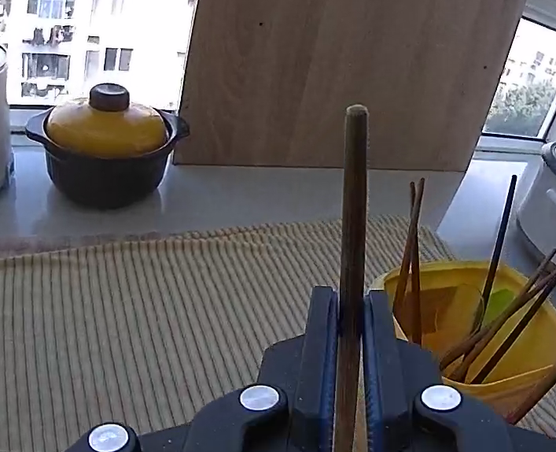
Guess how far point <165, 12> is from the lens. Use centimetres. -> The z-distance from the camera to point <165, 12> is 64.1 cm.
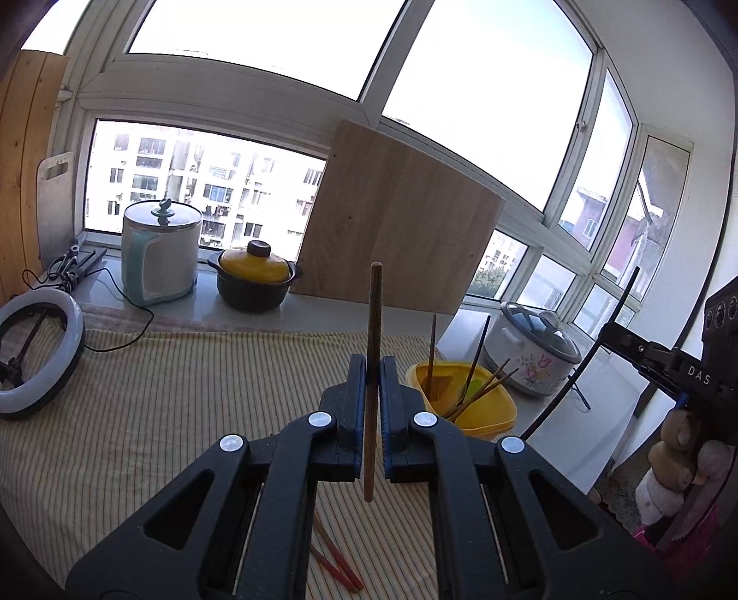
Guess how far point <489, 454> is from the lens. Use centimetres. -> The z-distance from the camera to point <489, 454> is 6.6 cm.
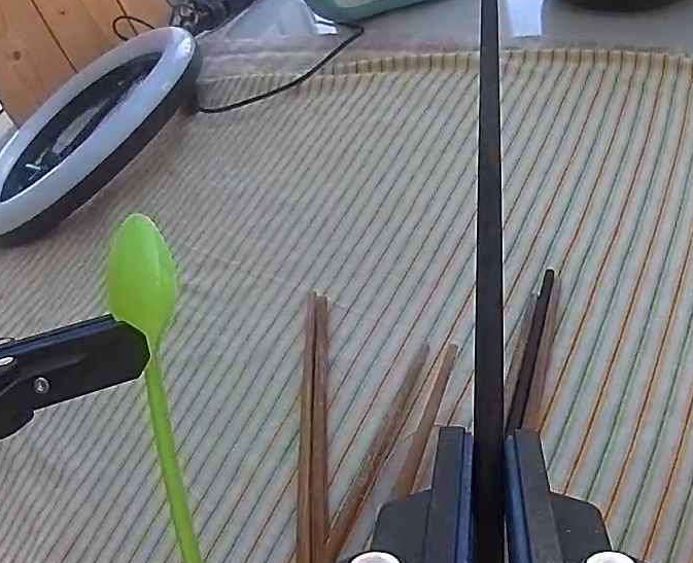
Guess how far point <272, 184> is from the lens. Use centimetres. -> The z-distance from the camera to point <272, 184> is 40.3 cm.
